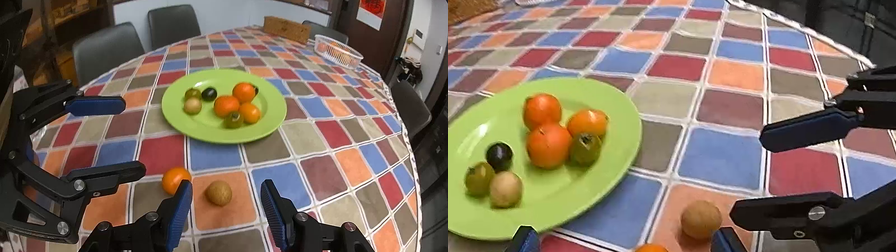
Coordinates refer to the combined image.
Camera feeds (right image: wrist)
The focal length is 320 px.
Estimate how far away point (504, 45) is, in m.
0.549
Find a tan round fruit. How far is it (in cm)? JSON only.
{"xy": [700, 219], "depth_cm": 20.1}
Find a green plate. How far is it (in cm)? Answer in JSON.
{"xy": [462, 213], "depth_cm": 23.3}
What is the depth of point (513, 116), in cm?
34.2
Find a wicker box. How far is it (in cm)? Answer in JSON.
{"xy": [456, 11], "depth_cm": 76.2}
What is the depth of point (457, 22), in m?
0.785
